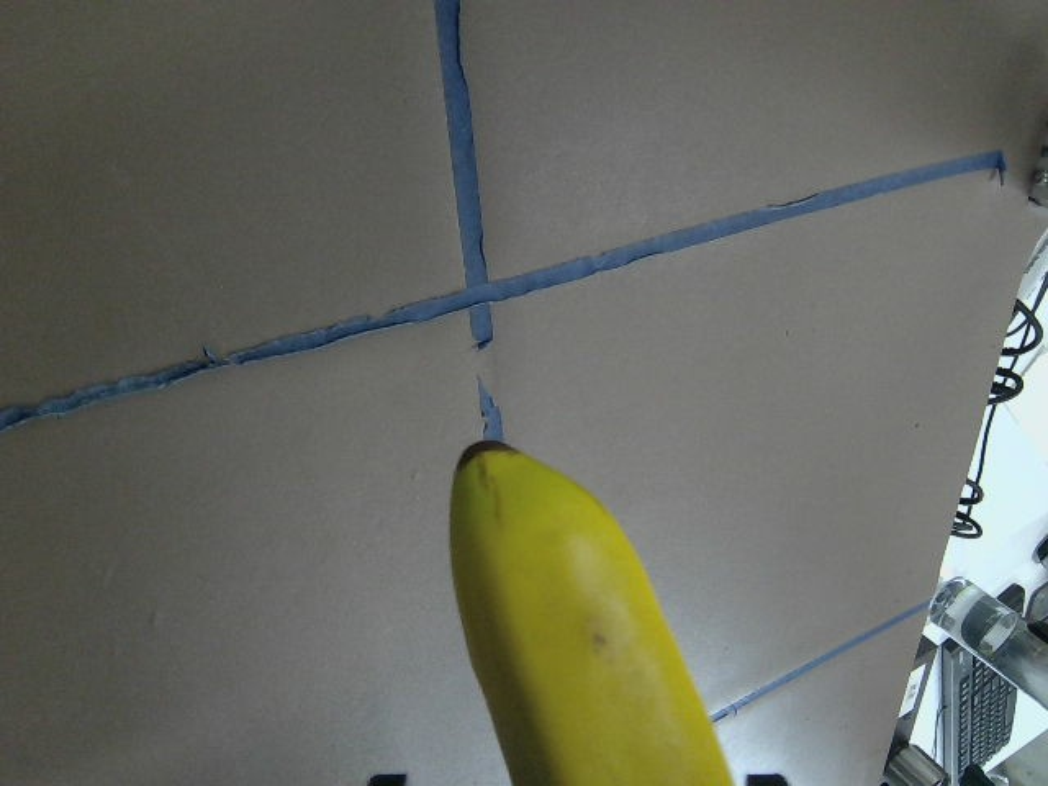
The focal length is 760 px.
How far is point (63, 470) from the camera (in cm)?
27.9
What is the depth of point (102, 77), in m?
0.234
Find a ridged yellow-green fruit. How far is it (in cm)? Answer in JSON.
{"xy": [595, 704], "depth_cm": 14.4}
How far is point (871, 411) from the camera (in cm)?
50.4
